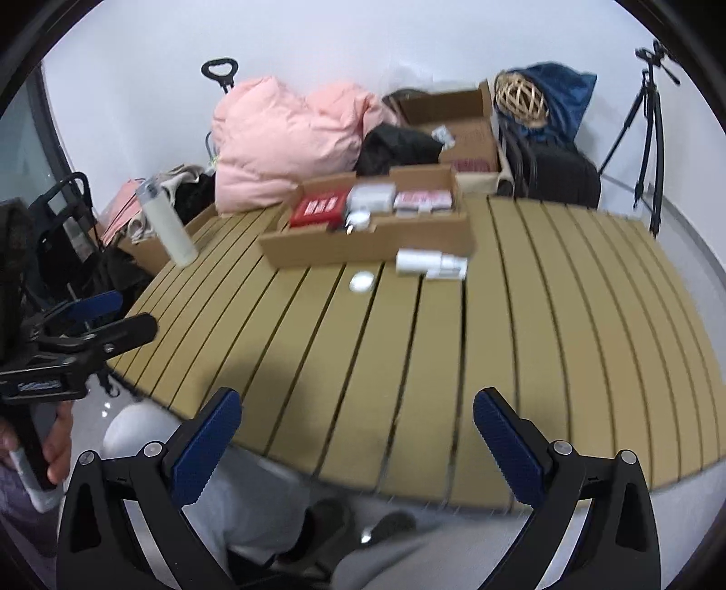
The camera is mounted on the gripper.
In this picture, how far from the camera is the small white round jar @ [361, 282]?
Answer:
369 millimeters
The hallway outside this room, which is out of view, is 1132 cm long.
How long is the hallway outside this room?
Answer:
The hallway is 1132 cm long.
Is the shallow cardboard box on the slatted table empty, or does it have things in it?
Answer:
The shallow cardboard box has things in it.
Distance of the open cardboard box @ [368, 243] from camera < 480 millimeters? True or false?
Answer:
true
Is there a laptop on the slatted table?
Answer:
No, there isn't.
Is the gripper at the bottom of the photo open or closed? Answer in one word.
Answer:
Open
